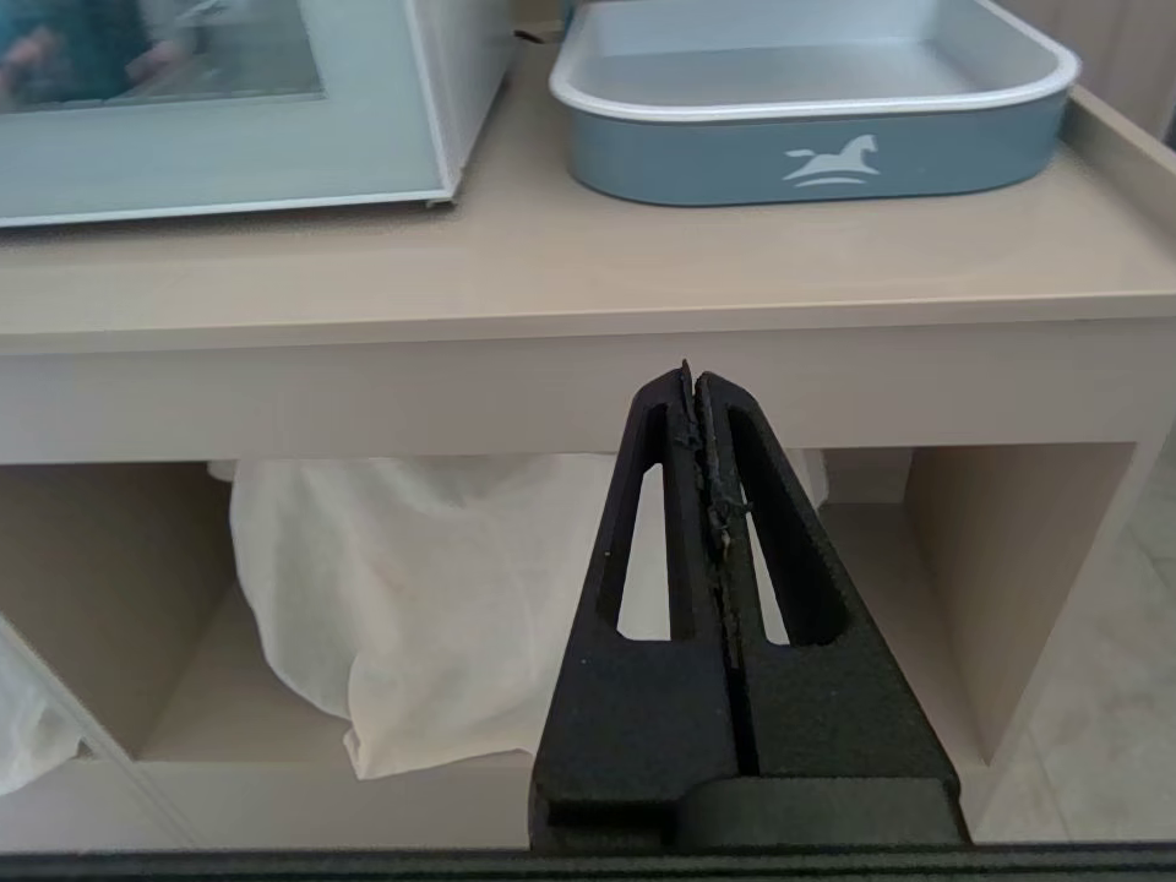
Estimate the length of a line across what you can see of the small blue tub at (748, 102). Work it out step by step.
Actual size ≈ 30.4 cm
Edges: (565, 102), (1066, 102)
Size in pixels = 1066 − 565 = 501 px
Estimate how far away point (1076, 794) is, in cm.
108.4
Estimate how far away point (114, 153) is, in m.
0.482
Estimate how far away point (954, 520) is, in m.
0.786
